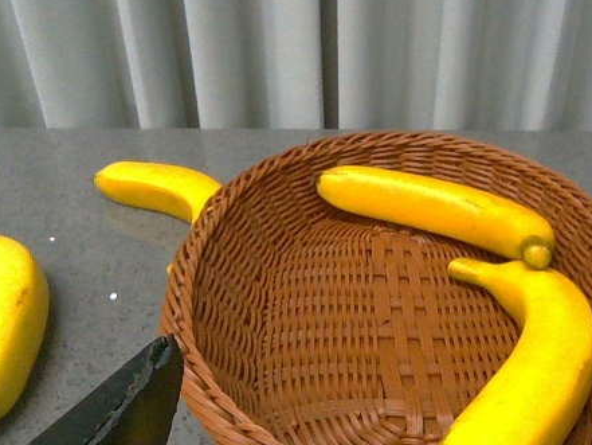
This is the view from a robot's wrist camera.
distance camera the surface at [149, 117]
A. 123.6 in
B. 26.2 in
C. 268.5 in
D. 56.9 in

B

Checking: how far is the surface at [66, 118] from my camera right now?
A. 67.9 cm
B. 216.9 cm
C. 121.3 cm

A

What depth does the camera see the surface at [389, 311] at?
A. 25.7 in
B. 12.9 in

B

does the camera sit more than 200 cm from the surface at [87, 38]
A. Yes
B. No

B

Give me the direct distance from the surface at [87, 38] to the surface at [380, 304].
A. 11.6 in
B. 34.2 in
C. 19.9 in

C

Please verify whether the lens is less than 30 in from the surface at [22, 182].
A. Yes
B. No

A

